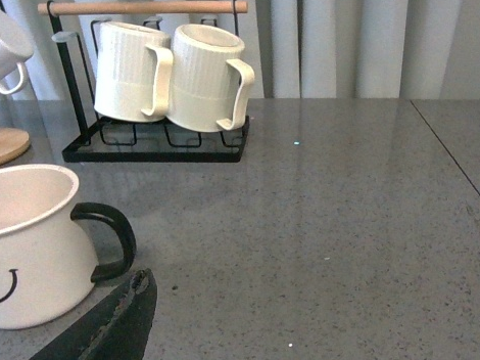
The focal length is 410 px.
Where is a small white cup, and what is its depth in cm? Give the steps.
Location: (126, 91)
Edge pixels: (128, 120), (135, 25)
Size in pixels = sqrt((135 - 128)^2 + (120 - 25)^2) = 95 px
Real size: about 10.2 cm
Distance = focal length * real size / size in pixels = 410 * 10.2 / 95 = 44.0 cm
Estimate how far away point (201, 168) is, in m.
0.490
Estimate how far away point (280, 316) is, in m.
0.292
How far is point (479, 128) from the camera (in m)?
0.581
